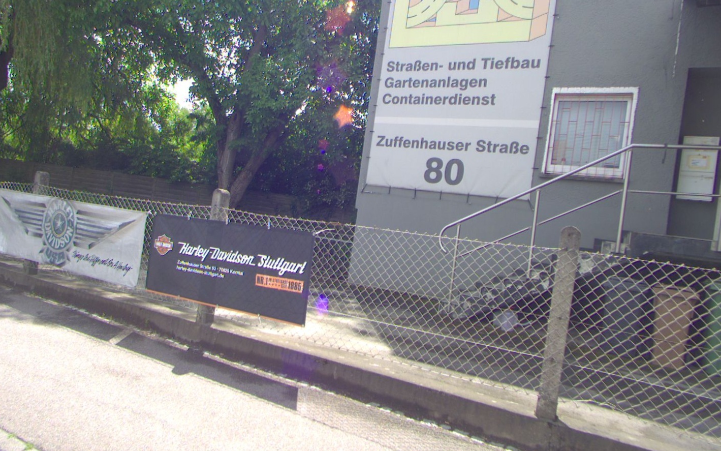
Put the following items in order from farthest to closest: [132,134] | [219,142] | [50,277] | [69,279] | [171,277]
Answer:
[132,134], [219,142], [69,279], [50,277], [171,277]

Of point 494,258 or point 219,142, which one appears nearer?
point 494,258

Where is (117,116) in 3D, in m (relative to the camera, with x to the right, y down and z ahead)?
(-11.26, -4.85, 22.24)

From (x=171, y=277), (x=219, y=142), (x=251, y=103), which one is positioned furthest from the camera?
(x=219, y=142)

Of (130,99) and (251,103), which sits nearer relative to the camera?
(251,103)

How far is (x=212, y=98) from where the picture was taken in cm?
1658

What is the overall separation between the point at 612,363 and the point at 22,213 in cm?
745

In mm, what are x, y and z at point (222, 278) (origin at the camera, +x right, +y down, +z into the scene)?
(-1312, 483, 4658)

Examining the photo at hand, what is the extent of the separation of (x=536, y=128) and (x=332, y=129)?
7277mm

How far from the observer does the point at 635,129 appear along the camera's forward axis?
8.15 meters

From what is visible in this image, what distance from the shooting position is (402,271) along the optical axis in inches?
373

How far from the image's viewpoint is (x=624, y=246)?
6676 millimetres

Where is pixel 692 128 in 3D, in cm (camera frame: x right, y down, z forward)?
(510, -144, 828)

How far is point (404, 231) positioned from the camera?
9.53 m

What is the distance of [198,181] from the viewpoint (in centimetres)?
1682

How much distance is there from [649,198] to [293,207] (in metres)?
11.2

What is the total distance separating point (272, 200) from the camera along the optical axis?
17.2 m

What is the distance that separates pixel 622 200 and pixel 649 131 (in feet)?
3.51

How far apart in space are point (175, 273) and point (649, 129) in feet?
23.7

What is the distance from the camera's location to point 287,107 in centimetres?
1307

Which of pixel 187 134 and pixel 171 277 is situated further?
pixel 187 134

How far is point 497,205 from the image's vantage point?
8.89 meters

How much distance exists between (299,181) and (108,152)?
29.3 feet
